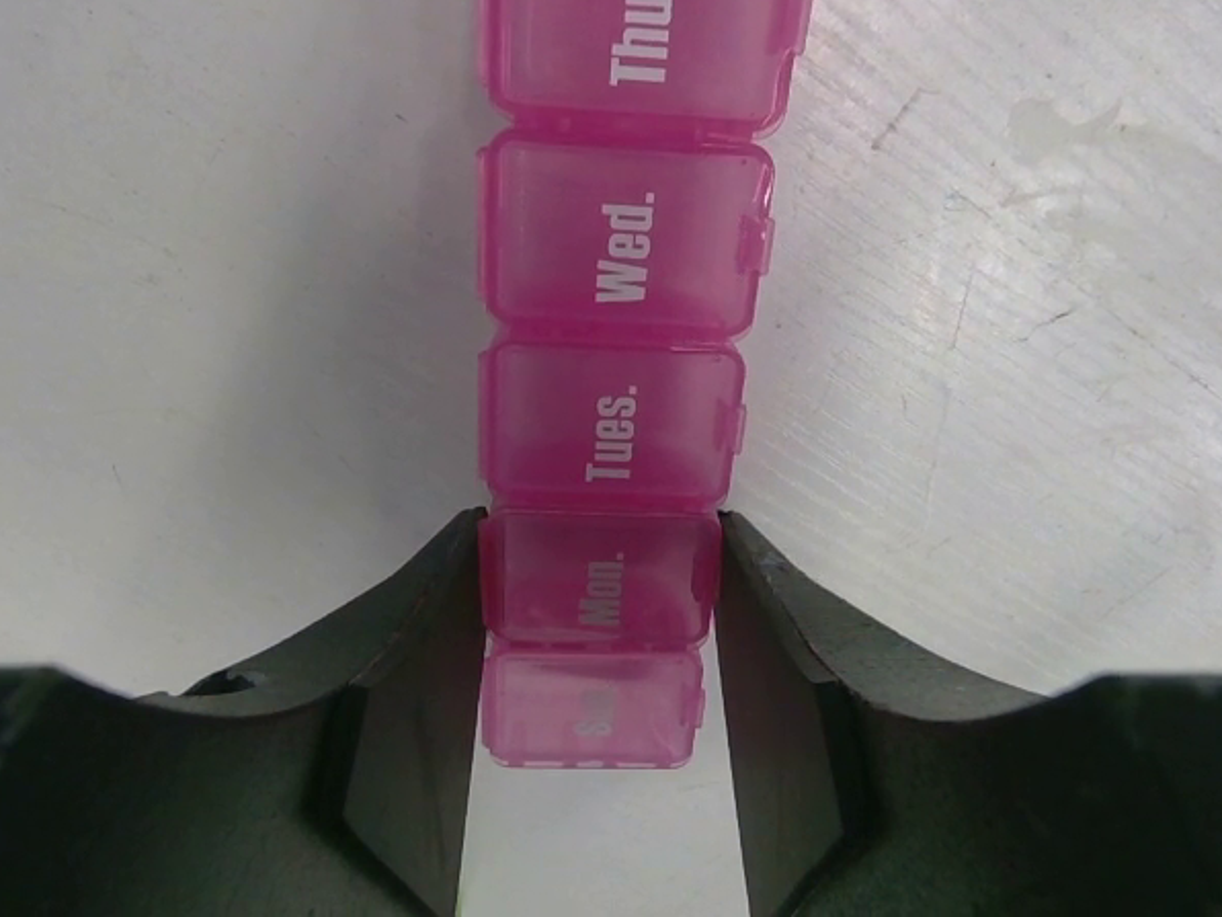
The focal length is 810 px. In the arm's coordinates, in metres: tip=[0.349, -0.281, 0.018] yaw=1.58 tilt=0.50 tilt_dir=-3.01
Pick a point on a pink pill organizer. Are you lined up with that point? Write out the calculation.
Pink pill organizer: pixel (638, 50)
Where the gripper would land: (604, 529)
Gap right in the image ~ 0.007 m
Gap up in the image ~ 0.079 m
Image right, in the arm's axes = (cos(yaw), sin(yaw)) = (cos(1.58), sin(1.58)) = (-0.009, 1.000)
Image up, in the arm's axes = (-sin(yaw), cos(yaw)) = (-1.000, -0.009)
Move = gap right * image right + gap up * image up = 0.007 * (-0.009, 1.000) + 0.079 * (-1.000, -0.009) = (-0.079, 0.006) m
Goal = tip + move = (0.349, -0.281) + (-0.079, 0.006) = (0.270, -0.275) m
Length of the move = sqrt((-0.079)**2 + 0.006**2) = 0.079 m
Lined up (within 0.02 m)? 0.079 >= 0.02, so no
